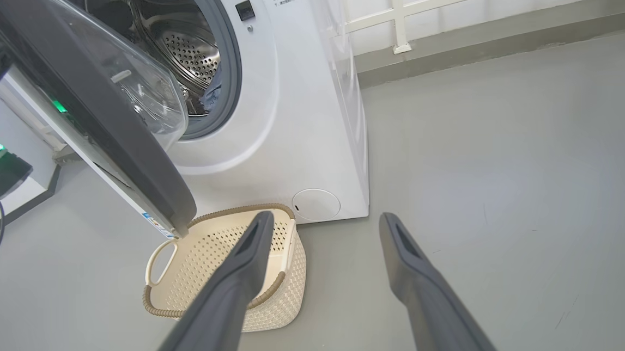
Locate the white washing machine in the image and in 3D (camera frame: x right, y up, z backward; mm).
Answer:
(296, 133), at (-26, 72, -458)

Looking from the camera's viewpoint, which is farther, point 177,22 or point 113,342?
point 177,22

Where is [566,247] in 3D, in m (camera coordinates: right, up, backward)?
(0.414, -0.117, -0.416)

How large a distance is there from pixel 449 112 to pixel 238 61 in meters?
0.679

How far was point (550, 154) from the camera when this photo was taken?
56.8cm

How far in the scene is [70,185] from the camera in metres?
1.424

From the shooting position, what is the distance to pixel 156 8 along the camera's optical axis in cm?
63.0

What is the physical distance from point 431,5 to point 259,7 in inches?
35.58

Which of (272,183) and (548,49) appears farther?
(548,49)

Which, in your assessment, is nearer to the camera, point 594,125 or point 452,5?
point 594,125

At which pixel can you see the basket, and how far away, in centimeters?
[231,208], 55.9 centimeters

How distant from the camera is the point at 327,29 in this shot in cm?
38.5

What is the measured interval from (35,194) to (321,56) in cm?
174.8

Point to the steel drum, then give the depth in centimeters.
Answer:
(187,51), 68.8 centimeters

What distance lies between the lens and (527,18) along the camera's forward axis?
1.007 meters

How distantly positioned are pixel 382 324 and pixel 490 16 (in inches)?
48.71

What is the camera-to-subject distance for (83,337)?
2.000 feet

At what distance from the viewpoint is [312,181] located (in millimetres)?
529

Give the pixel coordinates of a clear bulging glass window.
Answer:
(132,88)

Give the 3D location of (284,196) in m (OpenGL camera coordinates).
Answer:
(-0.058, -0.043, -0.567)

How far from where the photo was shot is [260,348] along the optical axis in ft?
1.504

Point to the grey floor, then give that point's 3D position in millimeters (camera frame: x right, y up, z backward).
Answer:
(514,143), at (488, 78, -632)
